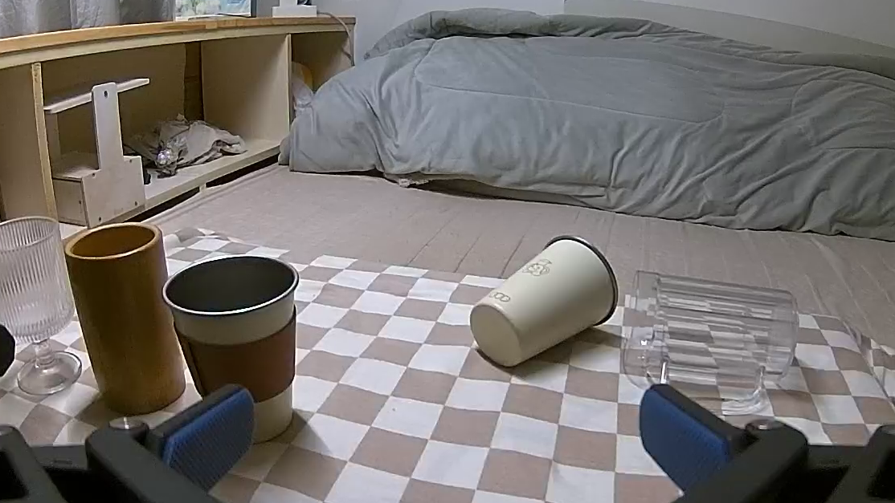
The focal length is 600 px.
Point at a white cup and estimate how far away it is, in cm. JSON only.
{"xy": [543, 298], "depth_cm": 44.6}
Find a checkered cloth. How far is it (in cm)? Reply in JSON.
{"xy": [406, 407], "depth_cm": 40.1}
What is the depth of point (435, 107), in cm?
115.7
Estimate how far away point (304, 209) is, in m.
0.997
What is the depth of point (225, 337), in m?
0.313
